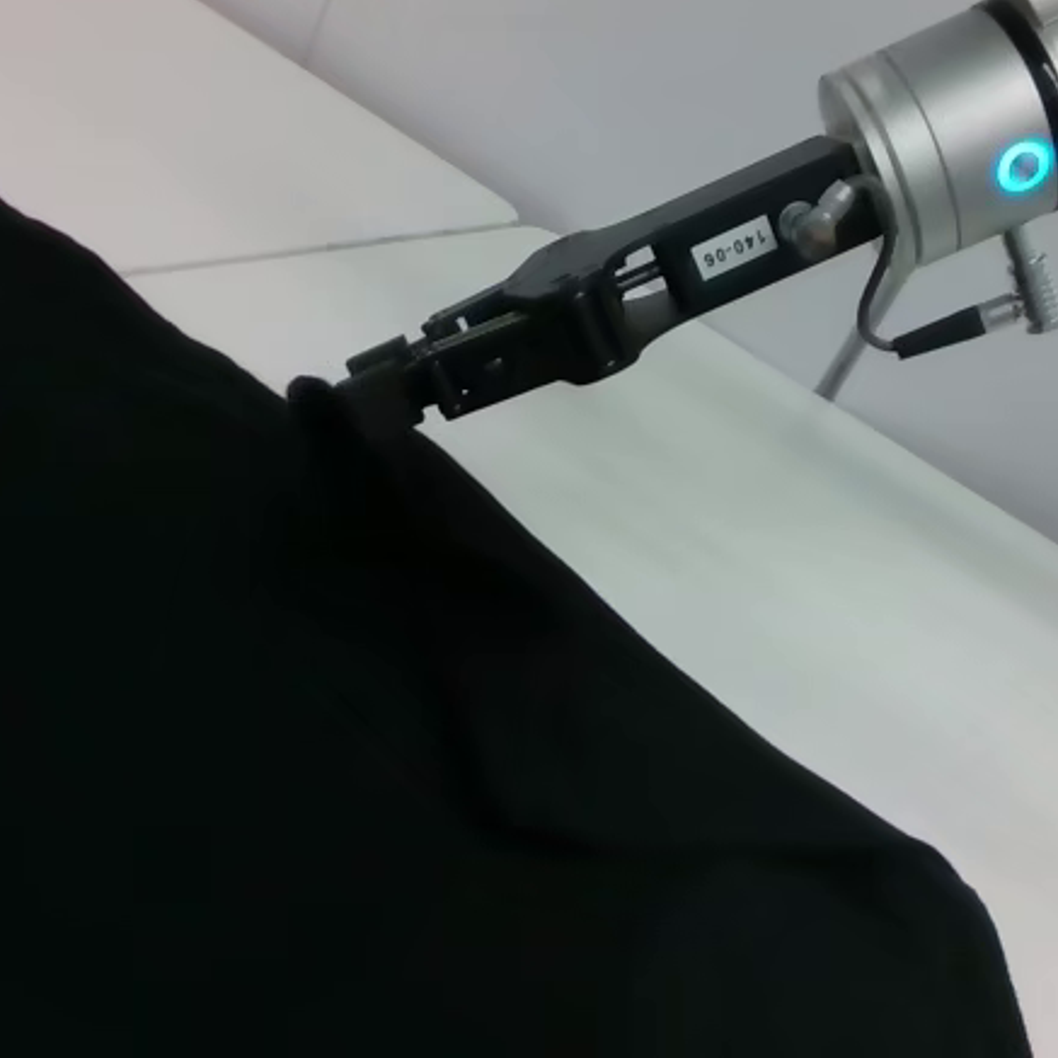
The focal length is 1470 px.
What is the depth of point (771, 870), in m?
0.407
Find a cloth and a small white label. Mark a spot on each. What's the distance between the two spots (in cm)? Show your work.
Cloth: at (236, 742), depth ≈ 35.2 cm
Small white label: at (751, 240), depth ≈ 36.2 cm
Difference across the image ≈ 17.3 cm
Depth difference = 36.2 - 35.2 = 1.0 cm
Straight-line distance = sqrt(difference across the image^2 + depth difference^2) = sqrt(17.3^2 + 1.0^2) = 17.3 cm
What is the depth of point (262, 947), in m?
0.305
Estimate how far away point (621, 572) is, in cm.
53.2
